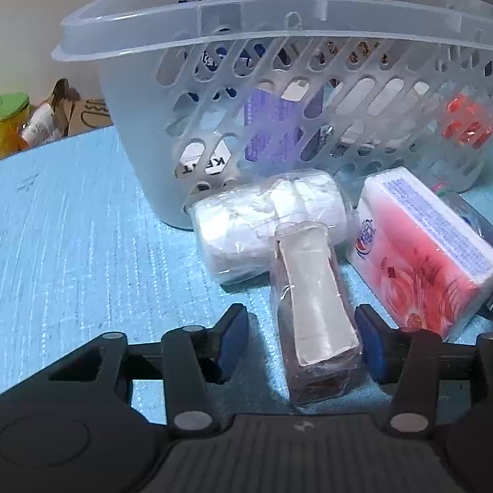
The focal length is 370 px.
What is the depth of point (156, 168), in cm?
17.5
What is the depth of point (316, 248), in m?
0.14
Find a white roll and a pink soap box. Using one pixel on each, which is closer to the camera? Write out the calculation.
White roll: pixel (236, 223), depth: about 16.0 cm
Pink soap box: pixel (424, 263), depth: about 14.0 cm
Comparison: 14.0 < 16.0
Closer: pink soap box
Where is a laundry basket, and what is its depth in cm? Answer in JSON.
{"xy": [241, 74], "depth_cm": 14.3}
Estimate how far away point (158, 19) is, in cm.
10.9
